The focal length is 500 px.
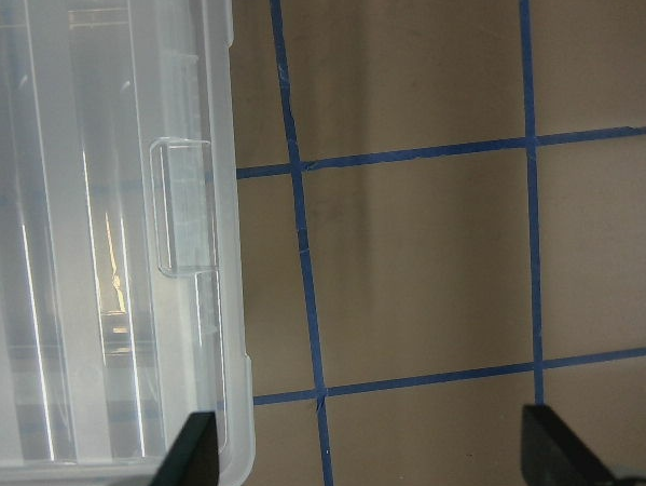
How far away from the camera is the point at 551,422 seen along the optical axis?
133mm

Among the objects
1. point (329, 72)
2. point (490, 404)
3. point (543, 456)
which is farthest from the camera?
point (490, 404)

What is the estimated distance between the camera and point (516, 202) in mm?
507

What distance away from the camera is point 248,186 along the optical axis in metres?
0.493

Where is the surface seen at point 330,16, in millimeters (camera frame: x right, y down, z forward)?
(7, -215, 470)

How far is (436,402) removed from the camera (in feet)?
1.775

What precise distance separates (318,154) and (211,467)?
1.255 ft

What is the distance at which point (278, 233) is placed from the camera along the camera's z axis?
503 millimetres

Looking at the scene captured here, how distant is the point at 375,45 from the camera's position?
476 millimetres

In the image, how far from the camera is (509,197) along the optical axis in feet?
1.659

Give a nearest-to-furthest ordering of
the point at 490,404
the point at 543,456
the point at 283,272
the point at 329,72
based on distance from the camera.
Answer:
the point at 543,456, the point at 329,72, the point at 283,272, the point at 490,404

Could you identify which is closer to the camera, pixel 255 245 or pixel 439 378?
pixel 255 245

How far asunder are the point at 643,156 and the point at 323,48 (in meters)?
0.345

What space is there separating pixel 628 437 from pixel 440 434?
0.217 m

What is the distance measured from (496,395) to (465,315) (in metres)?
0.099

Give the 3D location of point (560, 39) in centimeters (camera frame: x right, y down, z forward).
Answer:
(23.3, -20.0, 48.0)

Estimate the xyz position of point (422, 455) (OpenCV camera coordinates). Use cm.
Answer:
(11.0, 23.4, 55.1)

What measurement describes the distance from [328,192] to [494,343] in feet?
0.791

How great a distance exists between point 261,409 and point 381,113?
0.331m

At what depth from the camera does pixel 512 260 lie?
0.517m

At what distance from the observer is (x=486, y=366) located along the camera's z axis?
53.6 cm

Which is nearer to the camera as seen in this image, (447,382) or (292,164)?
(292,164)

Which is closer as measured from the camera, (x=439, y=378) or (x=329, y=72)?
(x=329, y=72)
